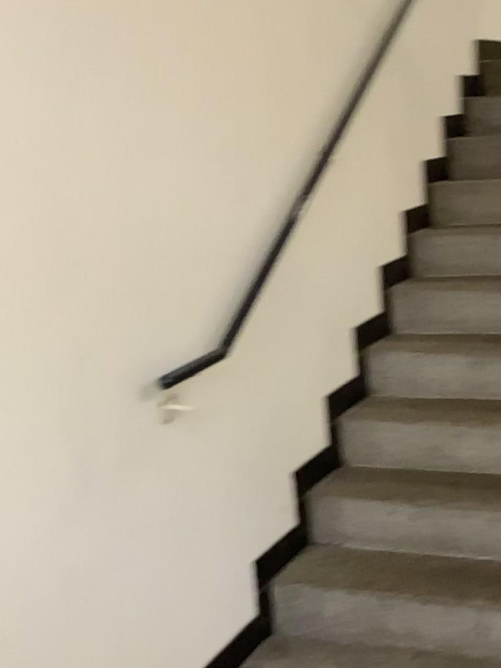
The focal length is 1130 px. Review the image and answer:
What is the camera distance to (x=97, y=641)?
7.83 ft

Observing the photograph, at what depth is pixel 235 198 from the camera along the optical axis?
9.82 feet

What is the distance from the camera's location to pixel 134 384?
253 cm

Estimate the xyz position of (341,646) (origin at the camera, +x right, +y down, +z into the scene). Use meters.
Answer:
(0.25, 0.85, 3.02)

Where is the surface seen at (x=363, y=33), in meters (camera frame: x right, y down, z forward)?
(0.38, -1.01, 3.86)

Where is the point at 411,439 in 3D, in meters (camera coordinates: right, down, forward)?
(0.51, 0.33, 3.55)

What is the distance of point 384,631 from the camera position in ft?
9.79

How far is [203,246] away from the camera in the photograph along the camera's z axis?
2829 mm

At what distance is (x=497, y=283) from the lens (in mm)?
4136

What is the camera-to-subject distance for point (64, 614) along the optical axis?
2279mm

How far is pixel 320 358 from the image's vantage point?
139 inches

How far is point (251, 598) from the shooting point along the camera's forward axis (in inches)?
122

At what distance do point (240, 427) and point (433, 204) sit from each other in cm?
204
